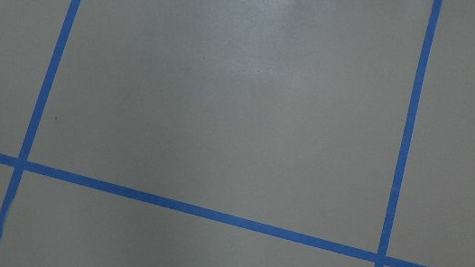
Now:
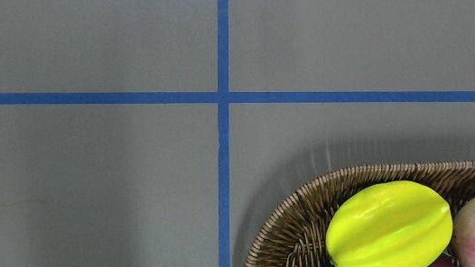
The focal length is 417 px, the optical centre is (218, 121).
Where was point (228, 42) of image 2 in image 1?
[395, 215]
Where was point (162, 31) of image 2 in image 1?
[345, 192]
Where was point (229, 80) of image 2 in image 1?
[389, 247]
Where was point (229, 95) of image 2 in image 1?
[386, 258]
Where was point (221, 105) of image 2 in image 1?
[377, 266]
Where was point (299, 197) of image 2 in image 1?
out of view
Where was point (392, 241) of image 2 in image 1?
out of view
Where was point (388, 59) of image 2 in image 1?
out of view
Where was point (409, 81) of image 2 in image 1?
out of view
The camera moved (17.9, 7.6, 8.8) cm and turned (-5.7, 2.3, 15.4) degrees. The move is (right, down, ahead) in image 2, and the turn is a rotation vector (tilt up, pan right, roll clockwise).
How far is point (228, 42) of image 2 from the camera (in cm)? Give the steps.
Same point in image 1: (395, 215)
Lens distortion: small
Without the rotation = (395, 215) rotated by (5.7, -2.3, -15.4) degrees = (386, 125)
Shift in x = 386 - 228 = 158 px
Pixels from centre = 386 - 218 = 168 px
Depth = (focal length · move right - pixels from centre · move ahead) / shift = (417 · 17.9 - 168 · 8.8) / 158 = (7464.3 - 1478.4) / 158 = 5985.9 / 158 = 37.9 cm
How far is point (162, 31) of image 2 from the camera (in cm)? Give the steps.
Same point in image 1: (345, 192)
Lens distortion: small
Without the rotation = (345, 192) rotated by (5.7, -2.3, -15.4) degrees = (335, 117)
Shift in x = 335 - 162 = 173 px
Pixels from centre = 335 - 218 = 117 px
Depth = (focal length · move right - pixels from centre · move ahead) / shift = (417 · 17.9 - 117 · 8.8) / 173 = (7464.3 - 1029.6) / 173 = 6434.7 / 173 = 37.2 cm
